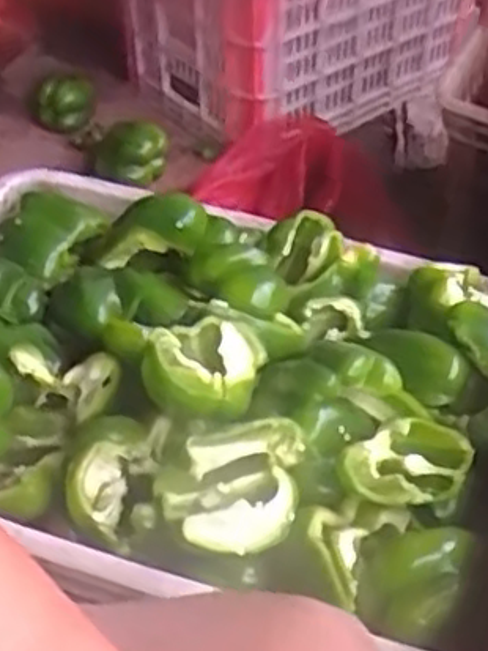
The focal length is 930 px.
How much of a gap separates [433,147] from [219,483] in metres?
1.088

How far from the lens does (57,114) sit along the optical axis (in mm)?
1390

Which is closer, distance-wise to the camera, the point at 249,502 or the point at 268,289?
the point at 249,502

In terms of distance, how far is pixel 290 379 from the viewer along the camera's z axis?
2.033 ft

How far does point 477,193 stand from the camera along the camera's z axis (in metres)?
1.211

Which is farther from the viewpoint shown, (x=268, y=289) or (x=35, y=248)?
(x=35, y=248)

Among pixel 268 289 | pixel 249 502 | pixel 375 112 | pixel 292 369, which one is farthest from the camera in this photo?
pixel 375 112

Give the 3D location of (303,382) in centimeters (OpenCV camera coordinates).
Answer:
(3.9, 3.7, 61.0)

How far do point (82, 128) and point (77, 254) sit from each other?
26.56 inches

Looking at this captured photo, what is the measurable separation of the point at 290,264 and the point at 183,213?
113mm

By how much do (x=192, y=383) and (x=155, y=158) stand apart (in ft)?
2.706

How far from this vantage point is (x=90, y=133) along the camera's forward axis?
139.3cm

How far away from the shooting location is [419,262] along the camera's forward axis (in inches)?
29.19

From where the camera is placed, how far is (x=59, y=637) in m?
0.257

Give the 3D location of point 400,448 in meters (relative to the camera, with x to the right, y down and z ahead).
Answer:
(0.102, 0.080, 0.598)

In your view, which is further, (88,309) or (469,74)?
(469,74)

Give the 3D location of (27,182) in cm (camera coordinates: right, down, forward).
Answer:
(-18.7, -12.4, 83.4)

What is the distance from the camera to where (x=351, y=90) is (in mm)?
1488

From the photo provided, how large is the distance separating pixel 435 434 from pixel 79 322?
0.903 feet

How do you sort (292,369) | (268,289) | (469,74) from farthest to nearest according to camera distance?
(469,74) → (268,289) → (292,369)

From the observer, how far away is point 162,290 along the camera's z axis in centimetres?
71.7

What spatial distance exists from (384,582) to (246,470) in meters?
0.110

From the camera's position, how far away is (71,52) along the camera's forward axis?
1589 mm
